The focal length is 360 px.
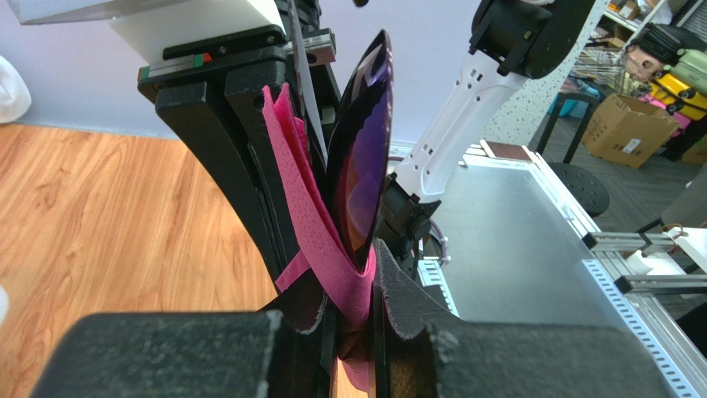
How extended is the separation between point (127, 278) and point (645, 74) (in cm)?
438.0

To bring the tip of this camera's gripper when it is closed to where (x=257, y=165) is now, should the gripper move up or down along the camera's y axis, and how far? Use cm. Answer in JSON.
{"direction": "up", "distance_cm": 3.5}

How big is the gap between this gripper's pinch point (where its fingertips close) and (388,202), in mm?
364

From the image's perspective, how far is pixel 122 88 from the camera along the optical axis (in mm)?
625

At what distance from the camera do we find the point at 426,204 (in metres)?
0.49

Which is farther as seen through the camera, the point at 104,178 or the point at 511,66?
the point at 104,178

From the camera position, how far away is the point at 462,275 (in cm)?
61.5

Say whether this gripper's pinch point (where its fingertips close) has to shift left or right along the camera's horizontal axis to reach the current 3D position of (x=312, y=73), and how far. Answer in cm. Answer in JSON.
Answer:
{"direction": "left", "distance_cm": 2.0}

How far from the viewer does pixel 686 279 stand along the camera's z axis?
732 millimetres

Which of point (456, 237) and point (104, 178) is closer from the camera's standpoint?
point (104, 178)

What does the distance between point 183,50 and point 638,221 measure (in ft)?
10.27

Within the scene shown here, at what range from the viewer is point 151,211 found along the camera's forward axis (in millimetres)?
544

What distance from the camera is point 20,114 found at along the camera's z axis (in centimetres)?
59.1

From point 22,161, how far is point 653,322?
1100 mm

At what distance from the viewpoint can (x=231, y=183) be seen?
0.16 metres

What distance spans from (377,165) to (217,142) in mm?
88

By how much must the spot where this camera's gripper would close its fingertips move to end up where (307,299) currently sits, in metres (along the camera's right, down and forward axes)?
(-0.011, 0.004, -0.066)

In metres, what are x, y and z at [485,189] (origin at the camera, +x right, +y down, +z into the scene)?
(0.290, -0.029, 0.815)

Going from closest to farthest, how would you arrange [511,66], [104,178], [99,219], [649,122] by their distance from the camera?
[511,66] → [99,219] → [104,178] → [649,122]

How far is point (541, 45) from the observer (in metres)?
0.35

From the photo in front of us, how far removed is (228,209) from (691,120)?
169.21 inches

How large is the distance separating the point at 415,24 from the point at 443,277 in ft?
1.54

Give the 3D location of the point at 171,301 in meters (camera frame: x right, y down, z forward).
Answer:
(-0.240, 0.127, 0.457)

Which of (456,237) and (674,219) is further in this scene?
(674,219)

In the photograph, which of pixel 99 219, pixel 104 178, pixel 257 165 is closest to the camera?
pixel 257 165

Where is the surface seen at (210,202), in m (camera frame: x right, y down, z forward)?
(-0.243, -0.001, 0.586)

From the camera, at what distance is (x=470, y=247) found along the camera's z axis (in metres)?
0.67
